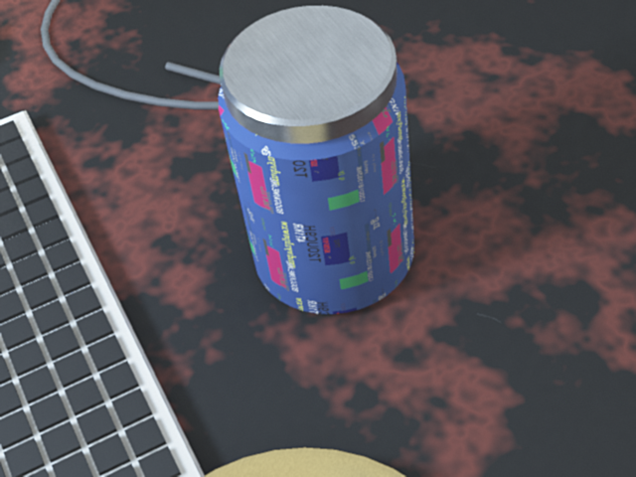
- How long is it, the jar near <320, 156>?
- 16.1 cm
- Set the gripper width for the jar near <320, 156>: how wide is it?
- 8.6 cm
